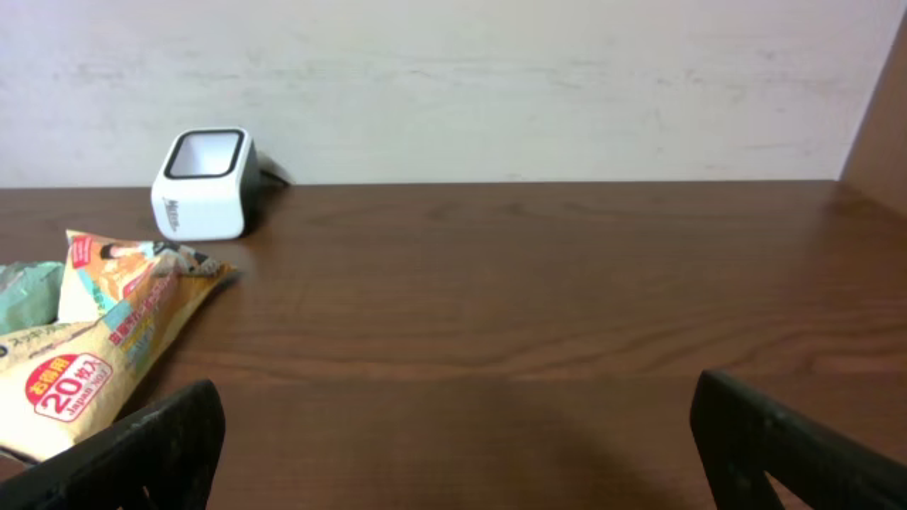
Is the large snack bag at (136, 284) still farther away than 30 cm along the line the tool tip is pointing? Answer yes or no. No
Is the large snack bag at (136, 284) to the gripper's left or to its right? left
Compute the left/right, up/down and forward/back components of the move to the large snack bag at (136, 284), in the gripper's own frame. 22.4 cm left, 8.4 cm down, 21.3 cm forward
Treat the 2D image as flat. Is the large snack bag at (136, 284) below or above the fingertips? Above
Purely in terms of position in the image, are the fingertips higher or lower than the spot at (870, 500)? Higher
